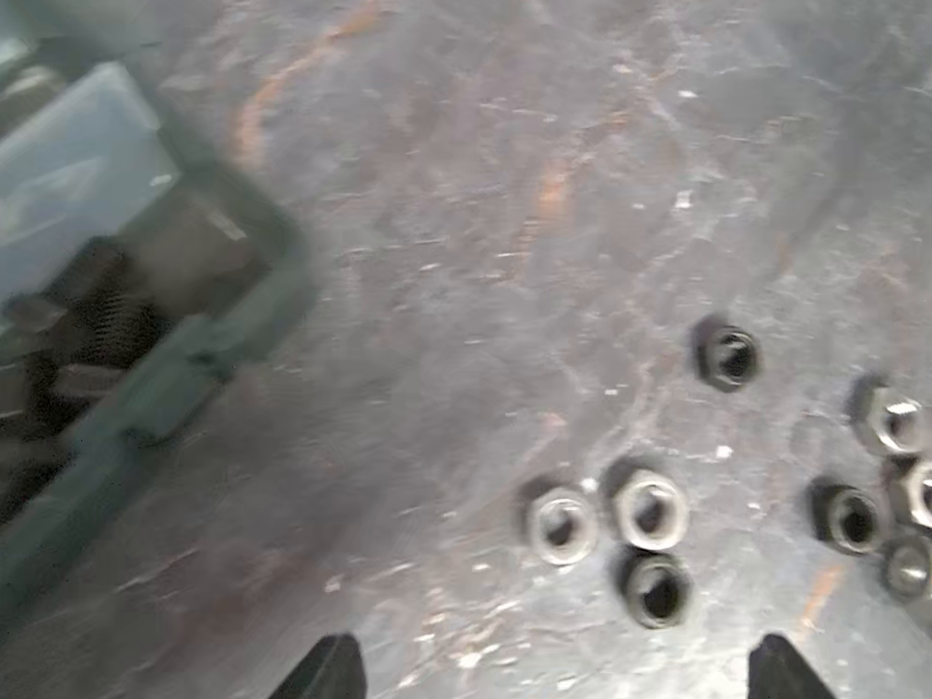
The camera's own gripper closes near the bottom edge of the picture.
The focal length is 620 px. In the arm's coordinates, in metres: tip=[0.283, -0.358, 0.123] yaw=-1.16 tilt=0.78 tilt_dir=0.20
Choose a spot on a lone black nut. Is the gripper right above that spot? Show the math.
Lone black nut: at (725, 355)
Spot straight below the gripper: (472, 596)
Gap right in the picture ≈ 0.093 m
Gap up in the picture ≈ 0.078 m
Picture right, in the arm's axes = (cos(yaw), sin(yaw)) = (cos(-1.16), sin(-1.16)) = (0.399, -0.917)
Picture up, in the arm's axes = (-sin(yaw), cos(yaw)) = (0.917, 0.399)
Move = gap right · picture right + gap up · picture up = 0.093 · (0.399, -0.917) + 0.078 · (0.917, 0.399) = (0.109, -0.054) m
Goal = tip + move = (0.283, -0.358) + (0.109, -0.054) = (0.392, -0.412) m
Length of the move = √(0.109² + (-0.054)²) = 0.122 m
Lined up (within 0.02 m)? 0.122 ≥ 0.02, so no
